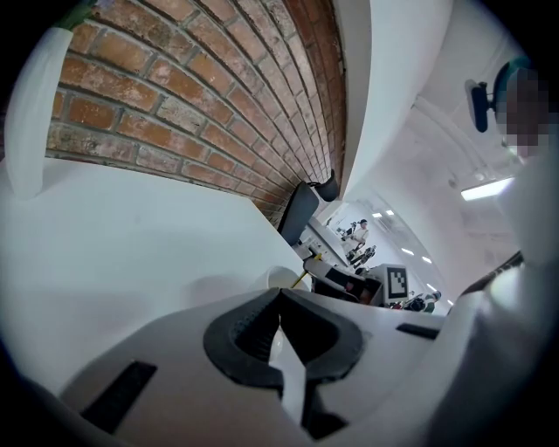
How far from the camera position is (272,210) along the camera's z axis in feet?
3.228

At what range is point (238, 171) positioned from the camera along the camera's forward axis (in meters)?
0.478

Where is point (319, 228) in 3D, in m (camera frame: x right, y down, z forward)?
(0.554, 0.065, 1.805)

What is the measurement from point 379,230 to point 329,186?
441.2 cm

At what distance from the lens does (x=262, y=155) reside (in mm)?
499

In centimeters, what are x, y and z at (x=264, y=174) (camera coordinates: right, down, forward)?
(-7.3, -23.4, 59.9)

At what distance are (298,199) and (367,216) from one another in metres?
4.298

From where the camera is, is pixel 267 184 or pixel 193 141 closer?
pixel 193 141

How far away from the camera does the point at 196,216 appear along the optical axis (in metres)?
0.296

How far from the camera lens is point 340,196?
8.664 feet

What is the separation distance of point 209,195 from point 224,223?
128 mm

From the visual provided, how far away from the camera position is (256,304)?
80 mm

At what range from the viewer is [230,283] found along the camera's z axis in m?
0.236

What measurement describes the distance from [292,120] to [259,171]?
25.4cm

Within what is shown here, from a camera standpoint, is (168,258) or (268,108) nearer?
(168,258)

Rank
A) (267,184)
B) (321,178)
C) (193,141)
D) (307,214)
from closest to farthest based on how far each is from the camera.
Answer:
1. (193,141)
2. (267,184)
3. (307,214)
4. (321,178)

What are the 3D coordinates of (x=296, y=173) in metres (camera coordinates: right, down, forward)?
(0.107, -0.321, 0.805)

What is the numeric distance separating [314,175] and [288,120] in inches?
25.30

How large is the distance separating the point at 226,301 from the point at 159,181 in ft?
1.205

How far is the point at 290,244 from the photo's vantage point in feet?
3.679

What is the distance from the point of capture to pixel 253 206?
2.008 ft

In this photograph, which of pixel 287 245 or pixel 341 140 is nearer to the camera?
pixel 287 245

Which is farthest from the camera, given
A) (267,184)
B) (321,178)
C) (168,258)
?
(321,178)
